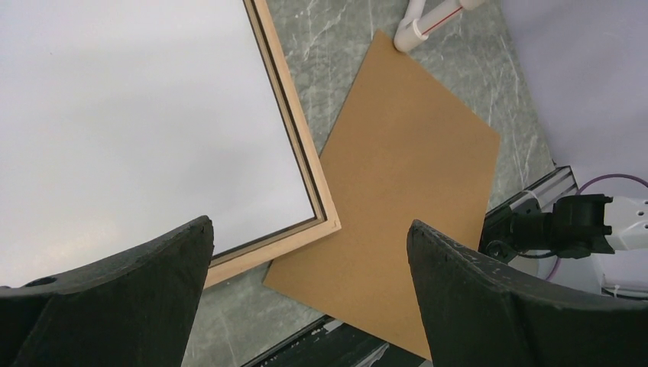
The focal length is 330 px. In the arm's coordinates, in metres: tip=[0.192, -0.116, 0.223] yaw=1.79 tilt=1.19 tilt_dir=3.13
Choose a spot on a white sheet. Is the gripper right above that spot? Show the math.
White sheet: pixel (144, 144)
Where the gripper would land: (209, 245)
Error right in the image ~ -0.070 m
Error up in the image ~ 0.091 m
Image right, in the arm's axes = (cos(yaw), sin(yaw)) = (cos(1.79), sin(1.79)) = (-0.217, 0.976)
Image up, in the arm's axes = (-sin(yaw), cos(yaw)) = (-0.976, -0.217)
Move = error right * image right + error up * image up = -0.070 * (-0.217, 0.976) + 0.091 * (-0.976, -0.217) = (-0.074, -0.088) m
New position = tip + move = (0.192, -0.116) + (-0.074, -0.088) = (0.118, -0.204) m
Distance to move = sqrt((-0.074)**2 + (-0.088)**2) = 0.115 m
Lined up (within 0.02 m)? 0.115 >= 0.02, so no
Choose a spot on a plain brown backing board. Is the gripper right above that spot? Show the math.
Plain brown backing board: pixel (408, 157)
Where the gripper would land: (209, 245)
Error right in the image ~ 0.269 m
Error up in the image ~ 0.139 m
Image right, in the arm's axes = (cos(yaw), sin(yaw)) = (cos(1.79), sin(1.79)) = (-0.217, 0.976)
Image up, in the arm's axes = (-sin(yaw), cos(yaw)) = (-0.976, -0.217)
Move = error right * image right + error up * image up = 0.269 * (-0.217, 0.976) + 0.139 * (-0.976, -0.217) = (-0.194, 0.232) m
New position = tip + move = (0.192, -0.116) + (-0.194, 0.232) = (-0.002, 0.116) m
Distance to move = sqrt((-0.194)**2 + 0.232**2) = 0.302 m
Lined up (within 0.02 m)? 0.302 >= 0.02, so no
